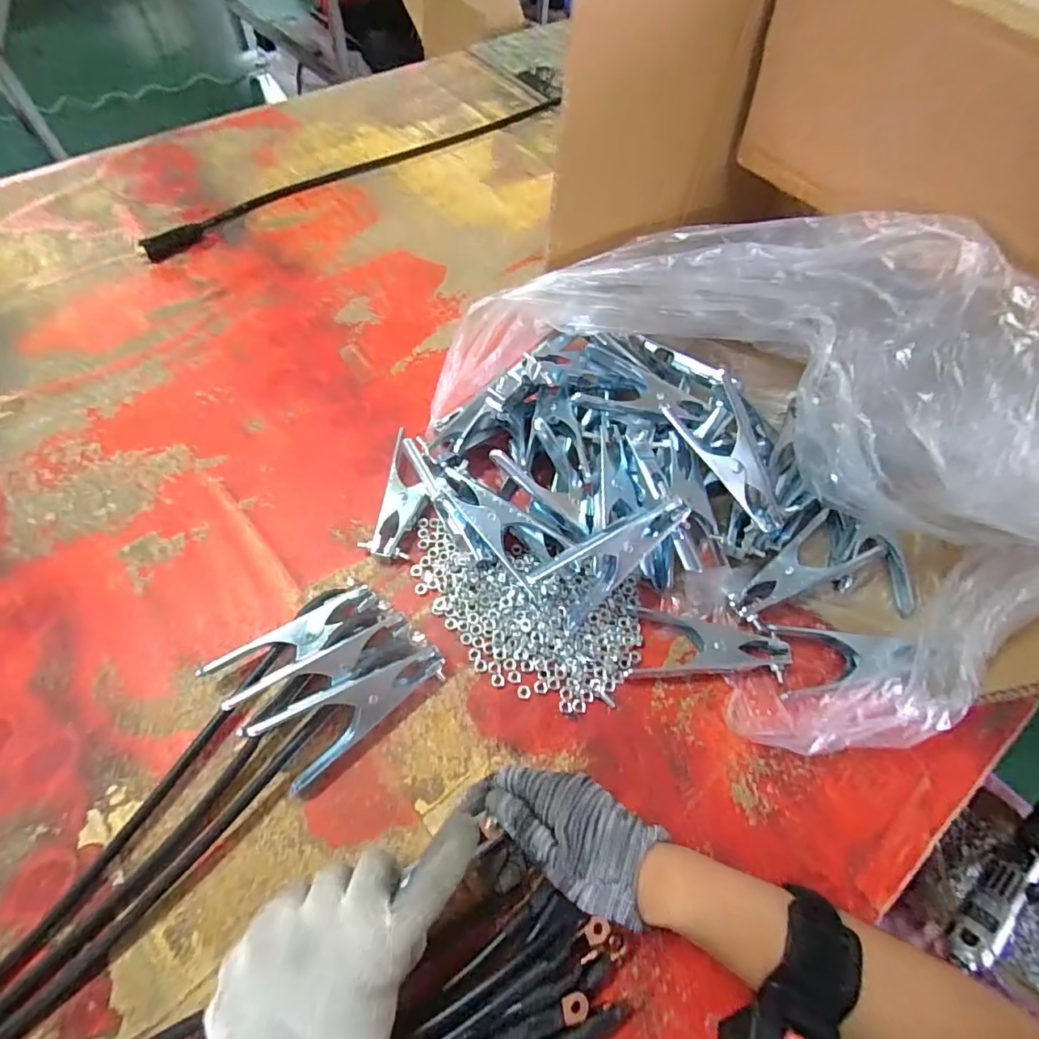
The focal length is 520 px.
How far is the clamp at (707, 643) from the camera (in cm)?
43.0
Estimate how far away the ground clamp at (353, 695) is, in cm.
39.5
